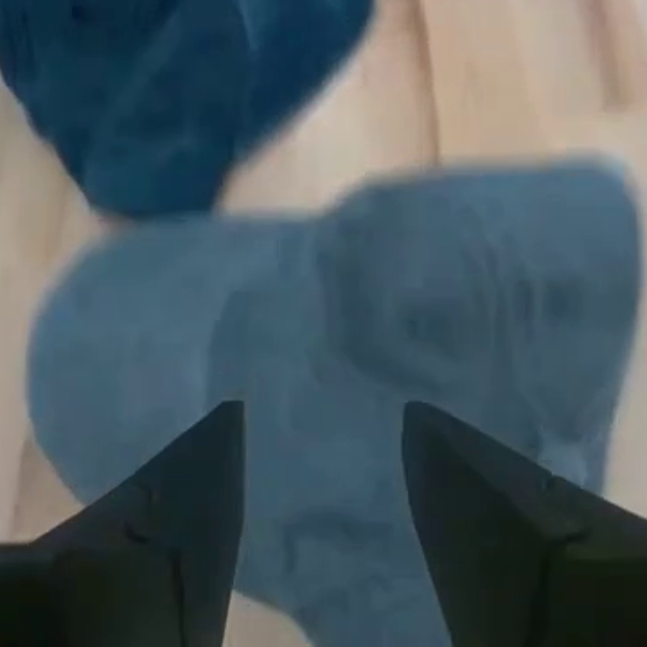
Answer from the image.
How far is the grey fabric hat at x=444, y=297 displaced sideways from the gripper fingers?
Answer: My estimate is 4.8 centimetres to the right.
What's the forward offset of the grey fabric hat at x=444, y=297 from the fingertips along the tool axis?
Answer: The grey fabric hat at x=444, y=297 is 9.7 centimetres ahead.
